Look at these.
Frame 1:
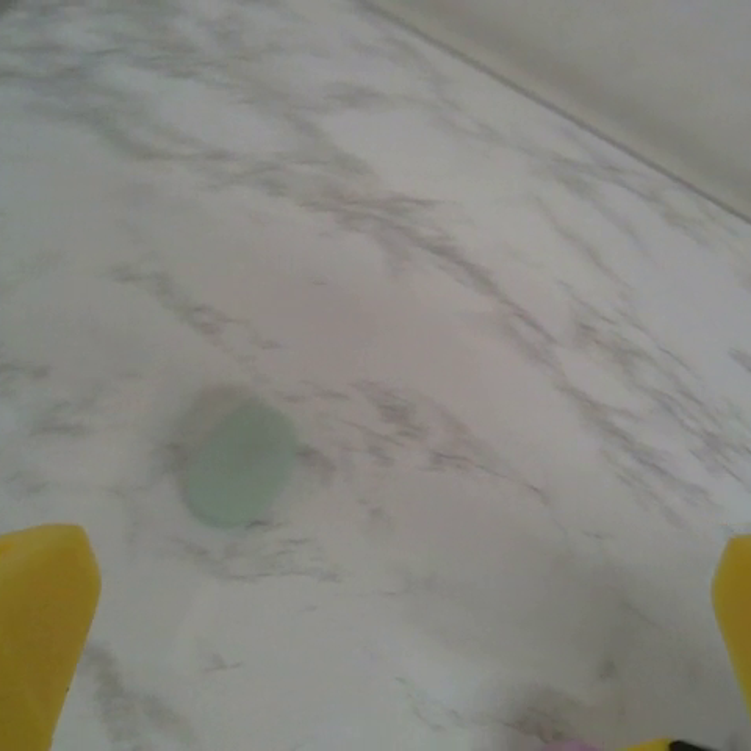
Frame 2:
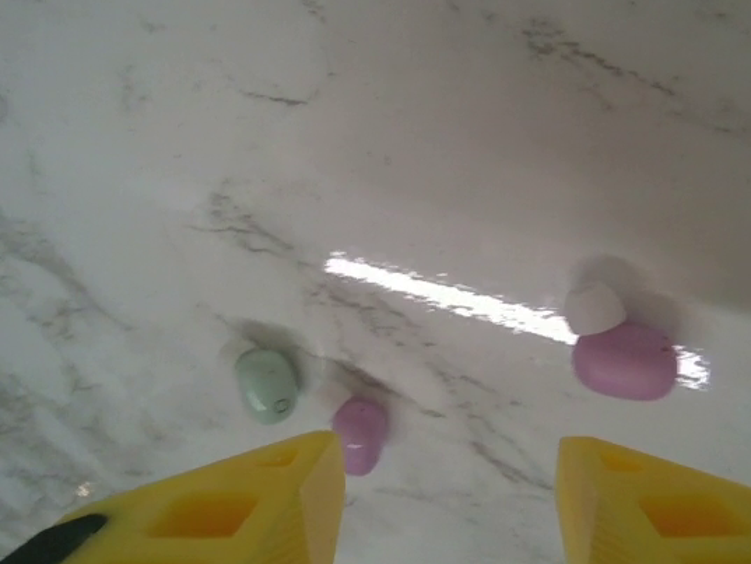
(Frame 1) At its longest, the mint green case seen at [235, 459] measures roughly seven centimetres.
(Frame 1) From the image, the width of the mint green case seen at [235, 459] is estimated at four centimetres.
